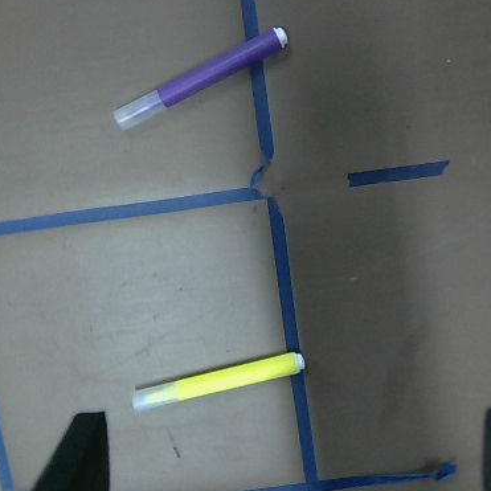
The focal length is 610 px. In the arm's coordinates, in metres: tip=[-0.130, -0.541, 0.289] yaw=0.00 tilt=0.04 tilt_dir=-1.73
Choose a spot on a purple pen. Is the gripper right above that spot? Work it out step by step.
Purple pen: at (203, 77)
Spot straight below the gripper: (270, 216)
Error right in the picture ≈ -0.047 m
Error up in the picture ≈ 0.101 m
Picture right, in the arm's axes = (cos(yaw), sin(yaw)) = (cos(0.00), sin(0.00)) = (1.000, 0.000)
Picture up, in the arm's axes = (-sin(yaw), cos(yaw)) = (0.000, 1.000)
Move = error right · picture right + error up · picture up = -0.047 · (1.000, 0.000) + 0.101 · (0.000, 1.000) = (-0.047, 0.101) m
New position = tip + move = (-0.130, -0.541) + (-0.047, 0.101) = (-0.177, -0.440) m
Length of the move = √((-0.047)² + 0.101²) = 0.111 m
Lined up (within 0.02 m)? 0.111 ≥ 0.02, so no
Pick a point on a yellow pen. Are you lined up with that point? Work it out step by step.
Yellow pen: at (219, 380)
Spot straight below the gripper: (270, 216)
Error right in the picture ≈ -0.039 m
Error up in the picture ≈ -0.124 m
Picture right, in the arm's axes = (cos(yaw), sin(yaw)) = (cos(0.00), sin(0.00)) = (1.000, 0.000)
Picture up, in the arm's axes = (-sin(yaw), cos(yaw)) = (0.000, 1.000)
Move = error right · picture right + error up · picture up = -0.039 · (1.000, 0.000) + (-0.124) · (0.000, 1.000) = (-0.039, -0.124) m
New position = tip + move = (-0.130, -0.541) + (-0.039, -0.124) = (-0.169, -0.665) m
Length of the move = √((-0.039)² + (-0.124)²) = 0.130 m
Lined up (within 0.02 m)? 0.130 ≥ 0.02, so no
